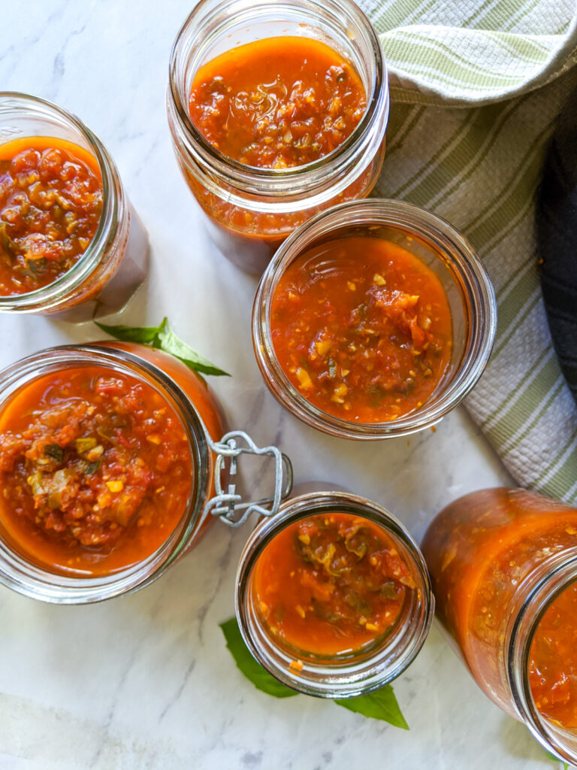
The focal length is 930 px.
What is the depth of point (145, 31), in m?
0.412
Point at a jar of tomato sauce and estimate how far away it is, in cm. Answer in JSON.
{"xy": [373, 321], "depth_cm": 35.4}
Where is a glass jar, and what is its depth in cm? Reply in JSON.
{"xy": [437, 259], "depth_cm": 36.4}
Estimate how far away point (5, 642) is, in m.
0.414
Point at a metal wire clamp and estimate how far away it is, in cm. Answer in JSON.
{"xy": [231, 495], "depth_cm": 33.9}
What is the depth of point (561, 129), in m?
0.386
